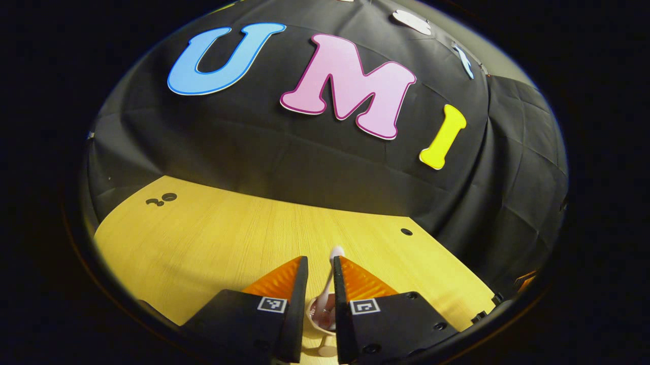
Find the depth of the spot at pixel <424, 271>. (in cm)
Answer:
33.6 cm
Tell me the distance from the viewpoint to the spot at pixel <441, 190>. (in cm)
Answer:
60.1 cm
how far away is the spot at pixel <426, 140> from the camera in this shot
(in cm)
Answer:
45.4 cm
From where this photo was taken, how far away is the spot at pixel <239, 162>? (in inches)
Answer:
16.5 in
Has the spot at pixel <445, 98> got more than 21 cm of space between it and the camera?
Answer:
yes
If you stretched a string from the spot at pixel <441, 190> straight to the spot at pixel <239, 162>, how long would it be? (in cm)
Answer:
80.5 cm
